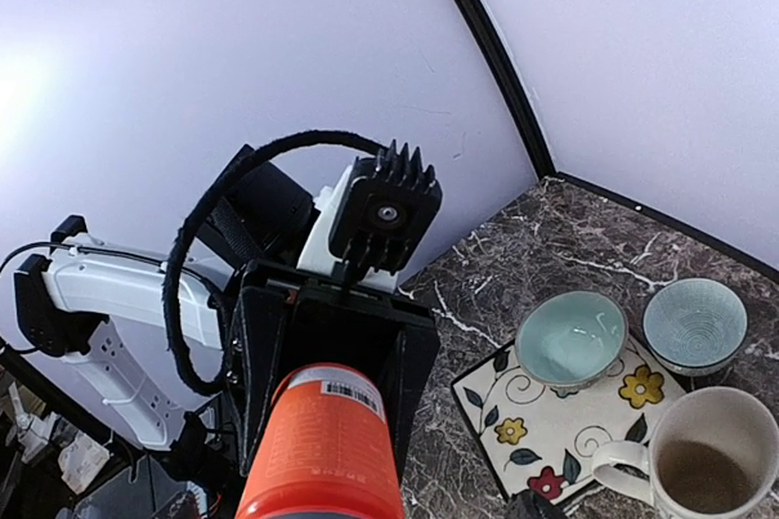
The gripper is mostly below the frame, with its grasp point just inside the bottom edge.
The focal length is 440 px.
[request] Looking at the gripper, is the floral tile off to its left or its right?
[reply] It's right for the floral tile.
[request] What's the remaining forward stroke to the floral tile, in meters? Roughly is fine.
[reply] 0.25 metres more.
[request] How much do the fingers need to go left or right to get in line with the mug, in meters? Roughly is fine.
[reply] Best guess: 0.29 metres to the right.
